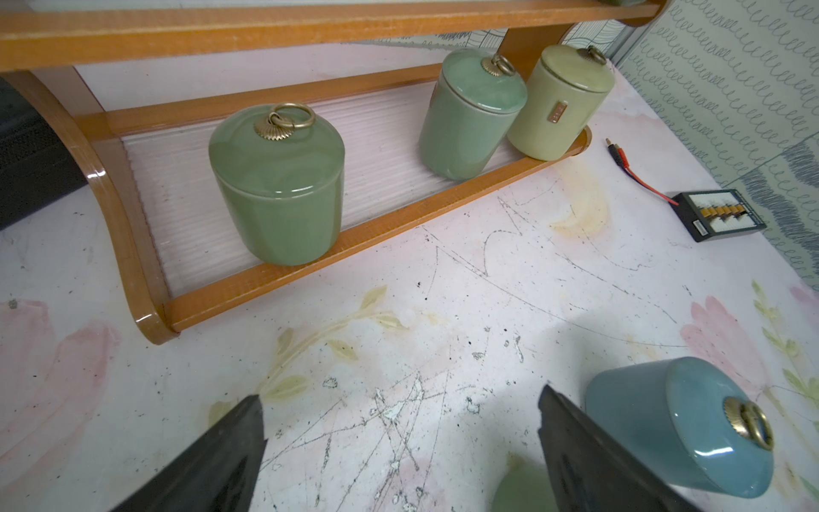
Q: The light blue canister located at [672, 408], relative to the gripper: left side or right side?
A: right
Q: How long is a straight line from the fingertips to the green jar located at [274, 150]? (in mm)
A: approx. 137 mm
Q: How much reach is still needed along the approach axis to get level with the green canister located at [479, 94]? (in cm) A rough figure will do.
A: approx. 20 cm
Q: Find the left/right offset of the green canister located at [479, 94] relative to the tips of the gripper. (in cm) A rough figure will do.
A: 6 cm right
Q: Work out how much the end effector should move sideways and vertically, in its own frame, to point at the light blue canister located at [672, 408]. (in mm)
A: 172 mm right, 80 mm down
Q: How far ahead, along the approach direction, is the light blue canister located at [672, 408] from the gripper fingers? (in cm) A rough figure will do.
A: approx. 6 cm
